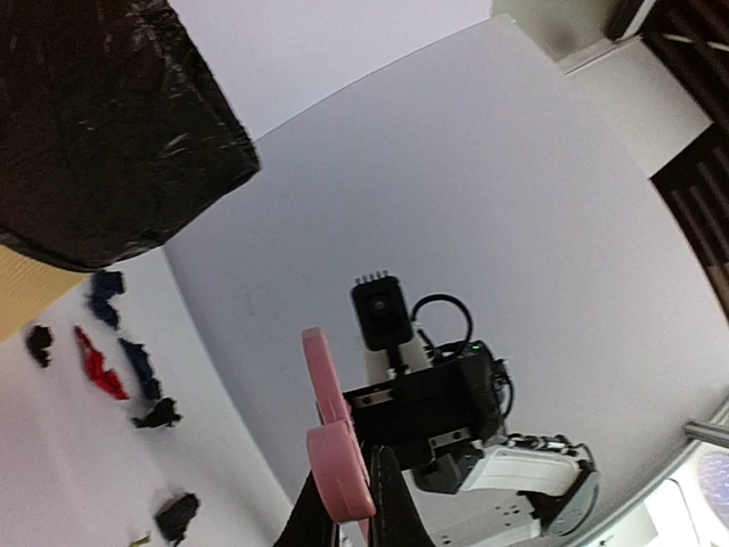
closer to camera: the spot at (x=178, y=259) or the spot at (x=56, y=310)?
From the camera's viewpoint, the closer of the spot at (x=178, y=259) and the spot at (x=56, y=310) is the spot at (x=56, y=310).
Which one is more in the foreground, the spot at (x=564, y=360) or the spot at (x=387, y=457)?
Of the two, the spot at (x=564, y=360) and the spot at (x=387, y=457), the one nearest the camera is the spot at (x=387, y=457).
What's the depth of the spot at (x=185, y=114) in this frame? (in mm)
From the viewpoint of this photo, the spot at (x=185, y=114) is 165 mm away.
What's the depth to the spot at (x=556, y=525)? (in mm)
The distance between the lens and the spot at (x=556, y=525) is 385 mm.
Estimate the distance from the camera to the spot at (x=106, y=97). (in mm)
Along the camera's viewing axis, the spot at (x=106, y=97) is 135 mm out.
